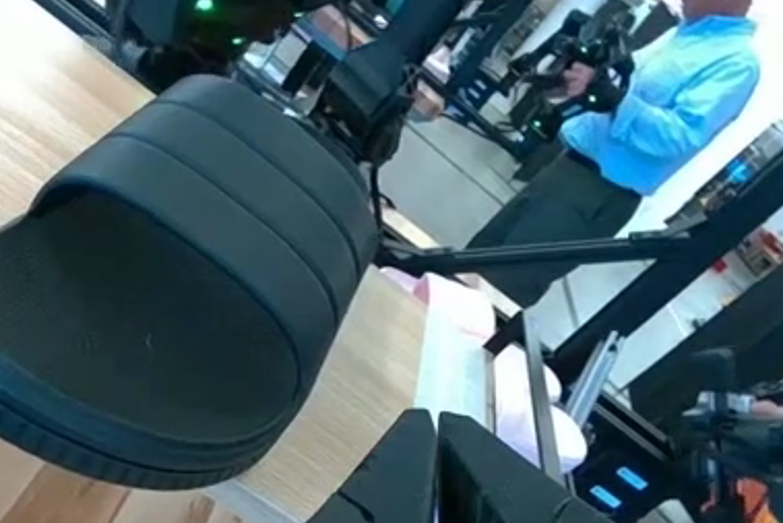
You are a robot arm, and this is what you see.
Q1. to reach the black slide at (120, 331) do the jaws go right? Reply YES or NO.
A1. NO

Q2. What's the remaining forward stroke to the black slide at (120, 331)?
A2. 0.065 m

